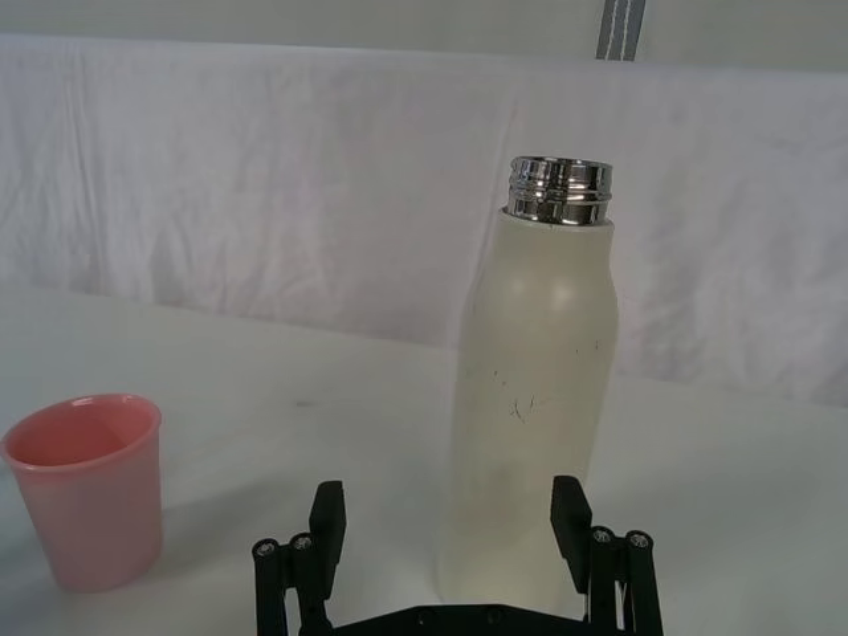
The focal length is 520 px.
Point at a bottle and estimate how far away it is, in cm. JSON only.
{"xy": [539, 323], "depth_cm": 20.0}
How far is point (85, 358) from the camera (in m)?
0.513
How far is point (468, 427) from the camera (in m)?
0.232
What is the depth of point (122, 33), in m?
0.846
